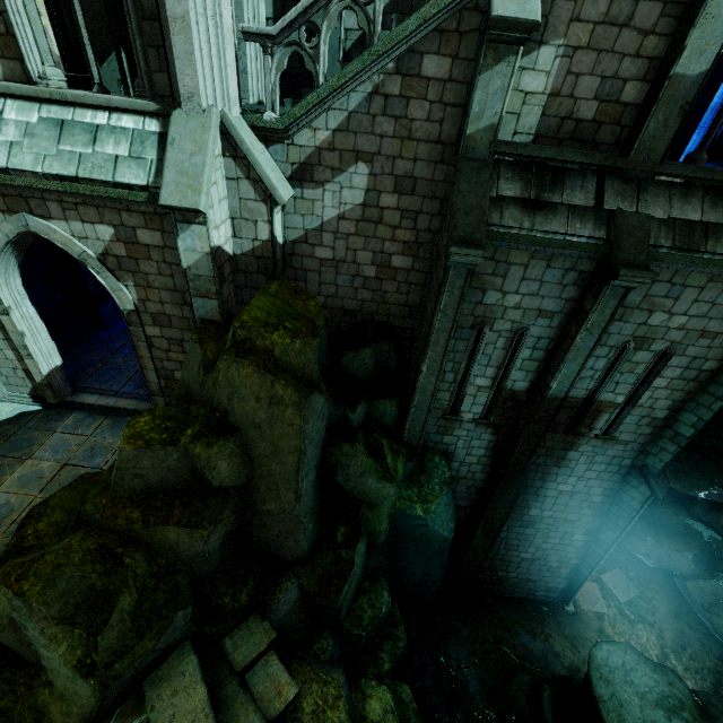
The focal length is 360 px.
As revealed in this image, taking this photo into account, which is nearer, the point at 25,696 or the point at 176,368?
the point at 25,696

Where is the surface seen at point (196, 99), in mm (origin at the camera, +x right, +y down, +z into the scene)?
(-2838, -4485, 6199)

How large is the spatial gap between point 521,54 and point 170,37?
5.89 m

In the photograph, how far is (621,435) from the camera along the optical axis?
10.1 metres

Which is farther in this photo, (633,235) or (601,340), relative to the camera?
(601,340)

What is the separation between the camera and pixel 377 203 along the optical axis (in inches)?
313

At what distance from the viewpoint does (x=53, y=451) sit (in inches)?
364

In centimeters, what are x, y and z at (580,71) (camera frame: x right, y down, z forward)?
(387, -513, 639)

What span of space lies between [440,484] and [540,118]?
9002 mm

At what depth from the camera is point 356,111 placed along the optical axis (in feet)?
22.9

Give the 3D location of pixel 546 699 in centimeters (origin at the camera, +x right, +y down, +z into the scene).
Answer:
(551, 1010, 1079)

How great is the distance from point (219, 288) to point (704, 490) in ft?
55.5

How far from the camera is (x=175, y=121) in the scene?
6.32 m

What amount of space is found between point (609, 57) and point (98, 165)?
30.2 ft

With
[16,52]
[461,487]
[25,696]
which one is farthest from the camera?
[461,487]

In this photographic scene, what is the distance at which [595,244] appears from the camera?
695 cm

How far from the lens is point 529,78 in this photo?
256 inches

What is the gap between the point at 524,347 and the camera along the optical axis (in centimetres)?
865

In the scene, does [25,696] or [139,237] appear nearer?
[25,696]

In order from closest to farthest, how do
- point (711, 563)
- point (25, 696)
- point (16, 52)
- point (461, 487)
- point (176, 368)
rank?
point (25, 696), point (16, 52), point (176, 368), point (461, 487), point (711, 563)

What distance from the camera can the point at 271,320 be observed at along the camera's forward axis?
22.5 feet

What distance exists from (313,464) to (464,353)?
453 cm

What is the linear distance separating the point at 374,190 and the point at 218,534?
24.5 feet
